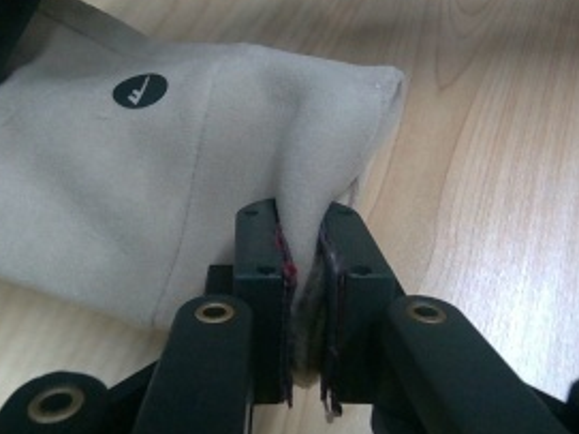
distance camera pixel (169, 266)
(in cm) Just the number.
12
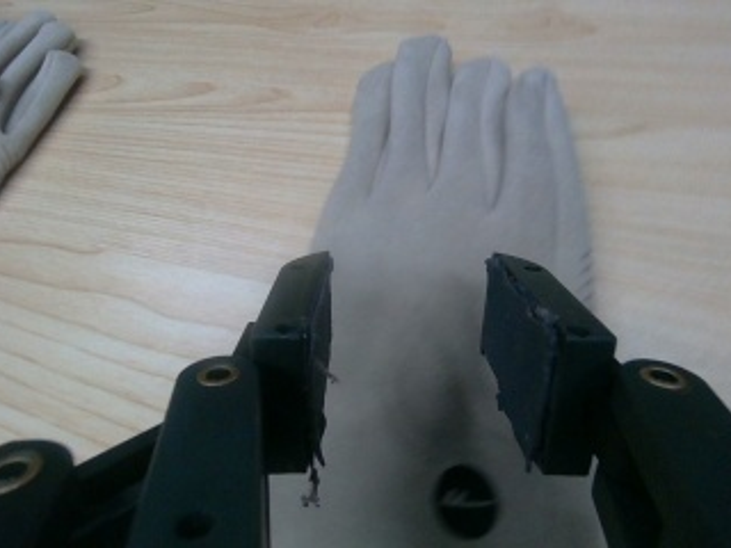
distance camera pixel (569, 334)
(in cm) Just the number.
7
